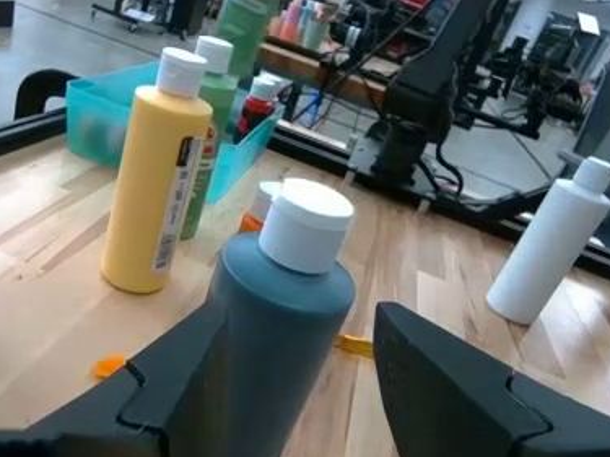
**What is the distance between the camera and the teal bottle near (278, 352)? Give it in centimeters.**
17 cm

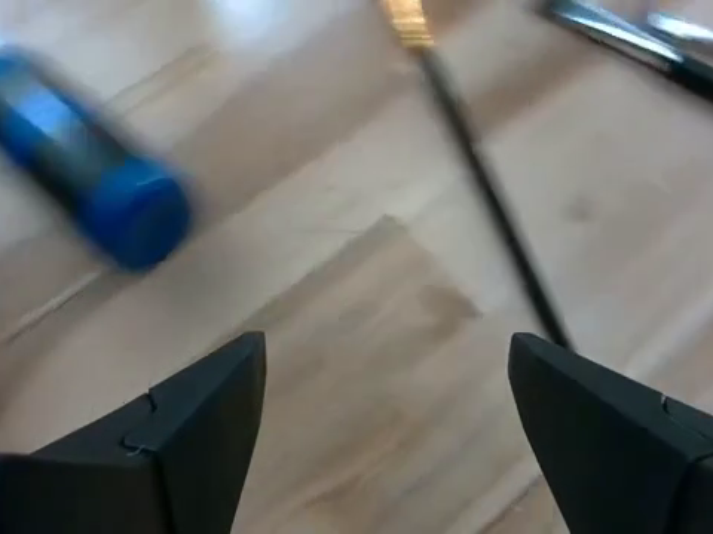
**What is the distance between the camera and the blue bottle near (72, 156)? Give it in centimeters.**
14 cm

